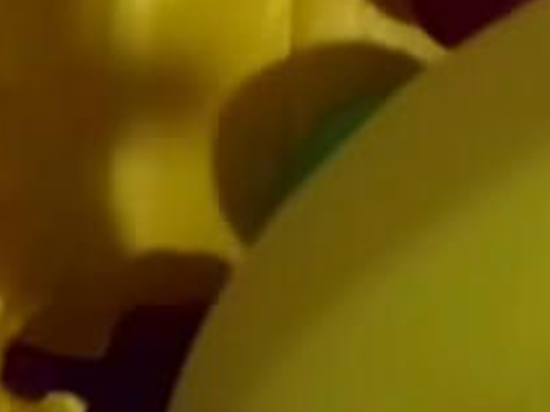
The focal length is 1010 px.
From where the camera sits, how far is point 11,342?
0.238m

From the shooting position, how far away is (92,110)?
24.2 centimetres

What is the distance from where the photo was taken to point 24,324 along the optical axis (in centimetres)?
24.1

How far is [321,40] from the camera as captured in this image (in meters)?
0.242

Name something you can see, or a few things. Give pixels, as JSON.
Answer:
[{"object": "green fruit", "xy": [329, 121]}]

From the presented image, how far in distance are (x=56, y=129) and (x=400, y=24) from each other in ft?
0.285

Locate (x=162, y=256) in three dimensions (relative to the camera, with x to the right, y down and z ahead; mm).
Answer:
(-28, 13, 255)

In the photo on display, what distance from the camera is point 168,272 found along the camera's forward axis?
256mm

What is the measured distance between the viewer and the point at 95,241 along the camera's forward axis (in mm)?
251

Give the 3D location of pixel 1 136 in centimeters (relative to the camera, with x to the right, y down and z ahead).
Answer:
(-6.2, -1.5, 22.4)

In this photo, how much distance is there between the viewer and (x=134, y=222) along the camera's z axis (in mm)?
253

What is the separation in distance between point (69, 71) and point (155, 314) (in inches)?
2.48

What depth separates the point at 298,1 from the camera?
0.239m
